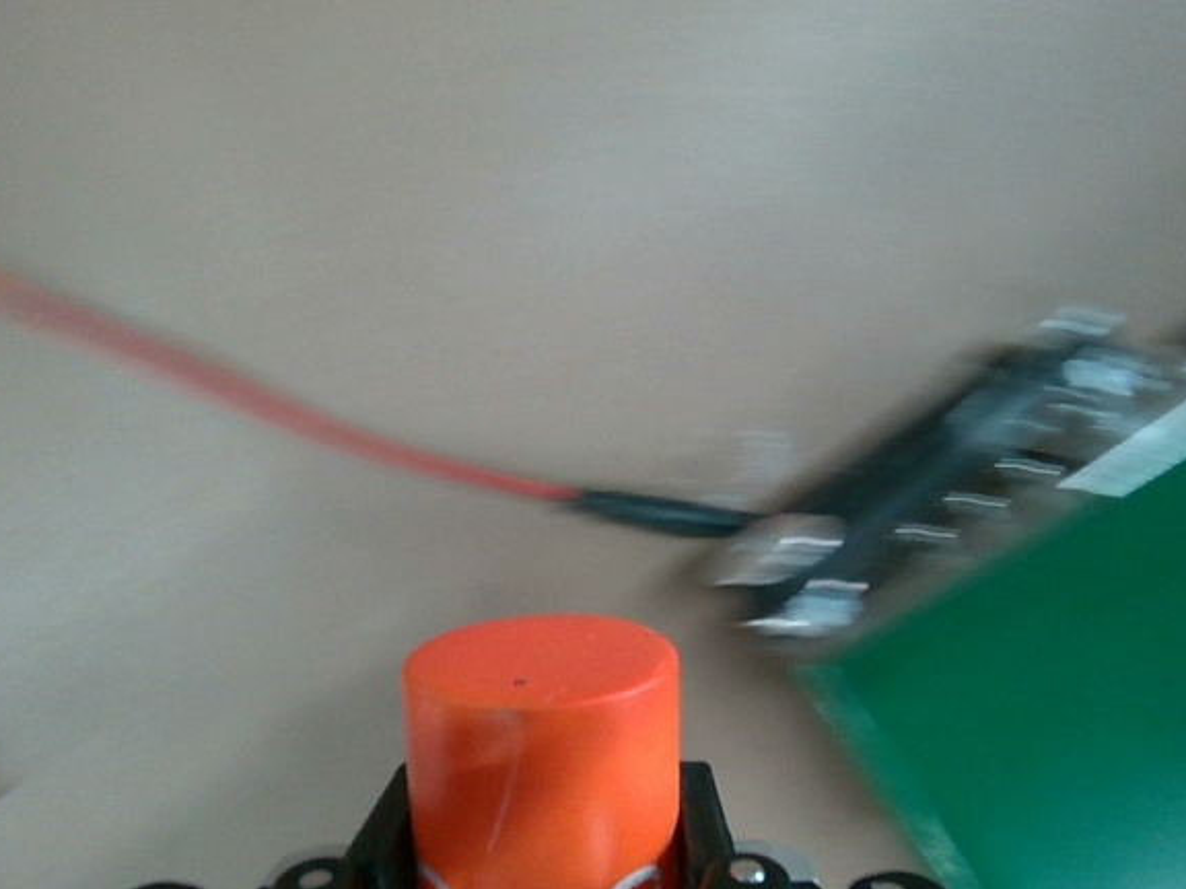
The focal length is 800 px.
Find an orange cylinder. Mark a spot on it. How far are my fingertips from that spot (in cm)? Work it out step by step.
Where the fingertips would meet: at (555, 804), depth ~ 16.4 cm
Orange cylinder: at (542, 719), depth ~ 11.5 cm
Ahead = object depth - fingertip depth = 11.5 - 16.4 = -4.9 cm
Right of the fingertips ~ 0.1 cm
Down from the fingertips ~ -3.1 cm
Distance = sqrt(ahead**2 + right**2 + down**2) = sqrt((-4.9)**2 + 0.1**2 + (-3.1)**2) = 5.8 cm
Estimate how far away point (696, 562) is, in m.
0.25
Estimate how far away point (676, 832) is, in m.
0.13
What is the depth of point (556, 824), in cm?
11.8
